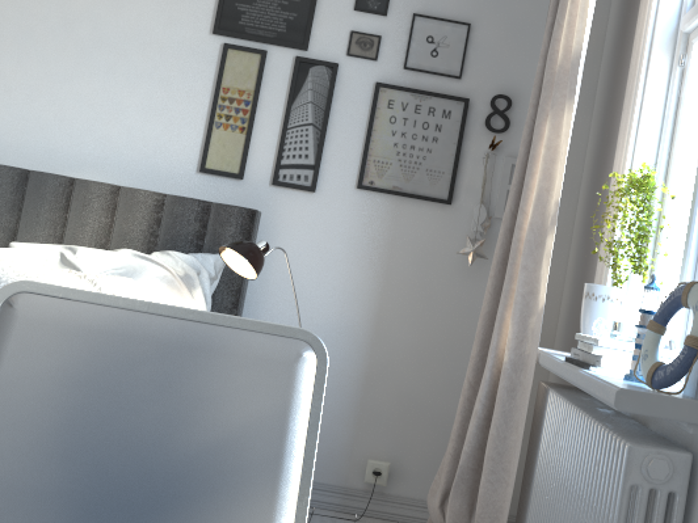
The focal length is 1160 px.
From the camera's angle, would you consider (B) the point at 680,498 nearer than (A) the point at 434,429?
Yes

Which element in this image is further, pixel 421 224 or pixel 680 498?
pixel 421 224

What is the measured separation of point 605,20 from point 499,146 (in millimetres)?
647

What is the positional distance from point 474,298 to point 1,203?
1764 millimetres

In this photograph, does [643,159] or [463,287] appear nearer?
[643,159]

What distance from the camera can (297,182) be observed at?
14.6 ft

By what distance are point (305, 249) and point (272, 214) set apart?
0.18 meters

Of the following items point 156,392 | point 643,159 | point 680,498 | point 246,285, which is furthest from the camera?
point 246,285

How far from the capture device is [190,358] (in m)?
1.44

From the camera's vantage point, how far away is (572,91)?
334 centimetres

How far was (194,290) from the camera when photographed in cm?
411

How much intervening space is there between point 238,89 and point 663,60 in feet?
5.67

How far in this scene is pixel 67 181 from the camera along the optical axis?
14.2ft

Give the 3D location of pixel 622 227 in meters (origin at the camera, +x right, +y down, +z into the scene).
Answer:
(0.79, -0.10, 3.31)

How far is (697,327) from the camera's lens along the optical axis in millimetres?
2161

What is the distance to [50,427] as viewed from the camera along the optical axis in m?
1.42

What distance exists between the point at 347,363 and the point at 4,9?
1.87 metres

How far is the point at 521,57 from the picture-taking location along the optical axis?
4.43 meters

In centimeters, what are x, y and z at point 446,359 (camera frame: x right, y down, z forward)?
(37, 37, 442)

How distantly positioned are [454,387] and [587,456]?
1.86 metres

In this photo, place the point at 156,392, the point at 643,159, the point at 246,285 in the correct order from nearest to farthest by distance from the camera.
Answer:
1. the point at 156,392
2. the point at 643,159
3. the point at 246,285

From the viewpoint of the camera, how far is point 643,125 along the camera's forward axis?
11.1 feet

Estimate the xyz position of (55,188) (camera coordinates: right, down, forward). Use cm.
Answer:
(-106, -27, 433)
